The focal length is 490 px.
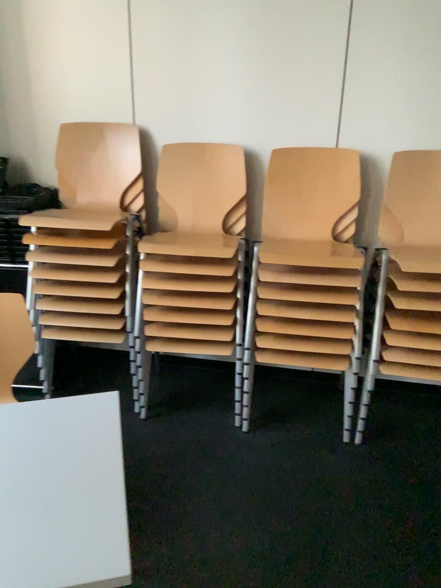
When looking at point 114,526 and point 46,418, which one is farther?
point 46,418

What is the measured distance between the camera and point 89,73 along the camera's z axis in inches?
95.0

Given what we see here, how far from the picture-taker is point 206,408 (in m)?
2.56

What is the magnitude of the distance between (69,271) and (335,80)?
1.51 m

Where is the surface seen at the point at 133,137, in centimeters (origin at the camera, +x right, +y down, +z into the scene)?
(-43, -75, 244)

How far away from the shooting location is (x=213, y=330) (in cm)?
222

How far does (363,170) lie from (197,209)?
817 mm

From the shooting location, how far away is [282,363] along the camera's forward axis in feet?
7.04

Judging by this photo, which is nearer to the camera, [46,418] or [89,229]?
[46,418]

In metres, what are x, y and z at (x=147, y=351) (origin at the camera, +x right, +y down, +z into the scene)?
(-0.35, 0.31, 2.35)

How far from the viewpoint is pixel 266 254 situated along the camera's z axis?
2.16 metres

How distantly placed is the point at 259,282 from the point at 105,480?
1232 mm

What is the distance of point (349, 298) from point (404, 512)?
88 cm

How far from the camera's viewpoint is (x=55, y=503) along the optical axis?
1028mm

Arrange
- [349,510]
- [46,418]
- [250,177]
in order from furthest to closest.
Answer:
[250,177] > [349,510] > [46,418]

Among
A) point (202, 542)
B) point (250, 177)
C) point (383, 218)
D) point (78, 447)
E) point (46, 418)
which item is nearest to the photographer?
point (78, 447)

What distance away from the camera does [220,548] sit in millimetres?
1764

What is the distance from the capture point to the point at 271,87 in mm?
2277

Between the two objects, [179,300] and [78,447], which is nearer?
[78,447]

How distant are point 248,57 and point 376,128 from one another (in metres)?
0.68

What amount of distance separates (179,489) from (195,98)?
70.3 inches

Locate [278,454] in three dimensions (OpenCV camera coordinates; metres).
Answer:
(0.27, 0.77, 2.24)

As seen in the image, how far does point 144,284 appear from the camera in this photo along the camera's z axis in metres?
2.14
